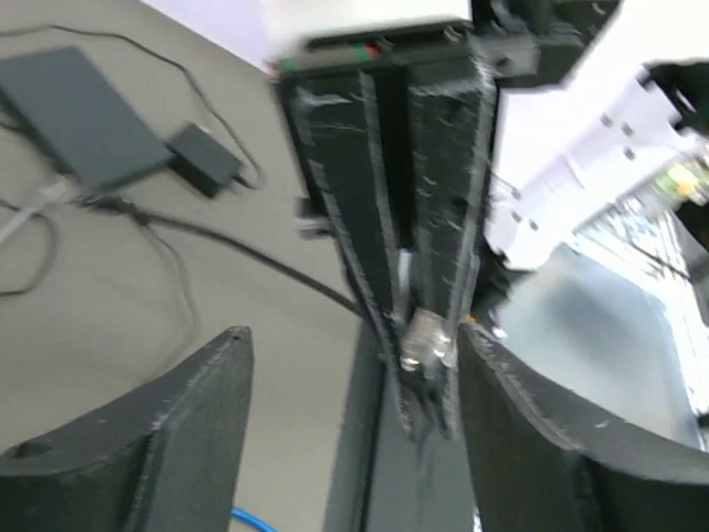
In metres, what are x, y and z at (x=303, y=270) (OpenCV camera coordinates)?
(-0.055, 0.005, 0.636)

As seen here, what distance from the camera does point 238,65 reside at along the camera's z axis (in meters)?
0.763

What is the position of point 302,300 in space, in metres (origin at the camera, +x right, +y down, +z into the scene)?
(-0.054, 0.036, 0.613)

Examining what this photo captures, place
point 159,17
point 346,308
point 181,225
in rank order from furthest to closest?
point 159,17 → point 346,308 → point 181,225

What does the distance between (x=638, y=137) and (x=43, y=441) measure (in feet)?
1.581

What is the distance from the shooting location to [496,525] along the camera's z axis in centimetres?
10.6

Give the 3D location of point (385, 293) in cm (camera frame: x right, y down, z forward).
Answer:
(1.0, 0.9, 19.3)

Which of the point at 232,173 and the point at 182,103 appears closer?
the point at 232,173

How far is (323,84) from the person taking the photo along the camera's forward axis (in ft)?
0.551

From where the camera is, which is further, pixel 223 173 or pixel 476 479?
pixel 223 173

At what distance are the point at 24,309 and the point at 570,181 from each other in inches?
18.19

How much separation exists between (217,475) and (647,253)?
110.1cm

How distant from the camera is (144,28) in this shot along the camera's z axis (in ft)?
2.329

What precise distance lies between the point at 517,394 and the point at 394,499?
483 millimetres

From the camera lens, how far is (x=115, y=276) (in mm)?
521

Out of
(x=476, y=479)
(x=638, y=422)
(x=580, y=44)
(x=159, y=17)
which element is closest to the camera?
(x=476, y=479)

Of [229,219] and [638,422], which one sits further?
[638,422]

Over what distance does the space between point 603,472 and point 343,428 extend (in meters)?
0.518

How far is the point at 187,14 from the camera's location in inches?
30.31

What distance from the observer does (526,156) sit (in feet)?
2.905

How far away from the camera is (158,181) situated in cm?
59.9

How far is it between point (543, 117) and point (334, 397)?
0.513 meters

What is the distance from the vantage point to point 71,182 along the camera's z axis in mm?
538
